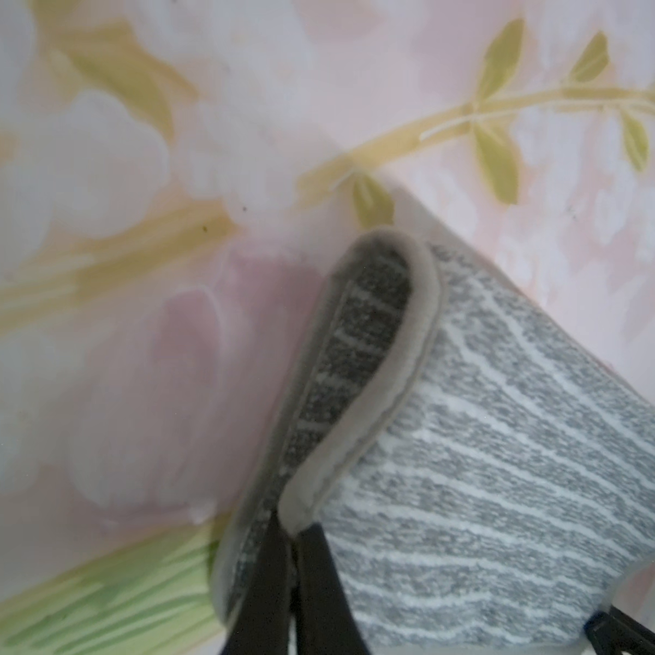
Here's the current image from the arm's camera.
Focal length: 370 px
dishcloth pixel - (486, 482)
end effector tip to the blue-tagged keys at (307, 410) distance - not in this picture
